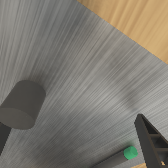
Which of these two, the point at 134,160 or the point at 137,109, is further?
the point at 134,160

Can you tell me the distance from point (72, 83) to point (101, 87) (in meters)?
0.024

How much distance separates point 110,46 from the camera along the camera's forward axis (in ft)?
0.270

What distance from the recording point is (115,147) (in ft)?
0.557

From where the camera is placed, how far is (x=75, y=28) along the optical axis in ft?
0.252

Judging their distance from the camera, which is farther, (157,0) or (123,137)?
(123,137)

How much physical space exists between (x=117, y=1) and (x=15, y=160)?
271mm

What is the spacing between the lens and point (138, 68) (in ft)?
0.298

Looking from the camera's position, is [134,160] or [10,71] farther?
[134,160]

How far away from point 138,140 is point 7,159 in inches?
8.36

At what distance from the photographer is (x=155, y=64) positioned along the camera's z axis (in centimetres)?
8.8

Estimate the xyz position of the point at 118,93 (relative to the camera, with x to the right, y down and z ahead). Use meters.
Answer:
(0.028, 0.007, 0.107)

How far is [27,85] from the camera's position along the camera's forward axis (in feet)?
0.333

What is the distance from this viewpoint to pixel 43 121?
142mm

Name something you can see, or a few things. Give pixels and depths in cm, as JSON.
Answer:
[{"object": "cap", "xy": [22, 105], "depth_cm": 8.8}, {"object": "marker", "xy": [118, 158], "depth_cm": 16.9}]

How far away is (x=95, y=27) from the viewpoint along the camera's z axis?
0.076 meters

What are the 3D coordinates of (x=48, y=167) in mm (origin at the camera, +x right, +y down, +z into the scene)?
(-64, 148, 239)

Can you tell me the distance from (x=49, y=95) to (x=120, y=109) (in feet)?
0.210
